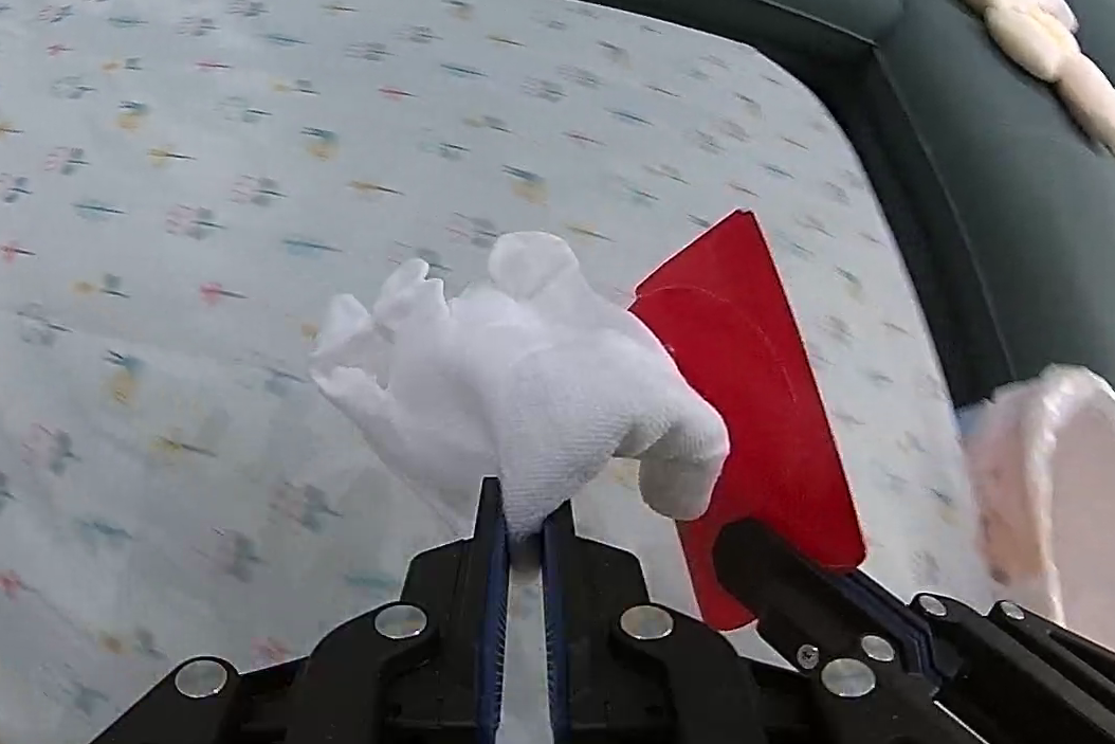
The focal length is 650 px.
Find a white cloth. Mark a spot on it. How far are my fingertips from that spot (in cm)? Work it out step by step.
Where the fingertips would meet: pixel (523, 497), depth ≈ 13.1 cm
White cloth: pixel (530, 380), depth ≈ 11.7 cm
Ahead = object depth - fingertip depth = 11.7 - 13.1 = -1.4 cm
Right of the fingertips ≈ 0.1 cm
Down from the fingertips ≈ -2.5 cm
Total distance = √(ahead² + right² + down²) = √((-1.4)² + 0.1² + (-2.5)²) = 2.9 cm
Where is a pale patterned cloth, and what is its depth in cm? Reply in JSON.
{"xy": [13, 242], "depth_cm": 21.1}
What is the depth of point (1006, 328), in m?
0.613
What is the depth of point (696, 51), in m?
0.405
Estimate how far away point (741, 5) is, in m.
0.782
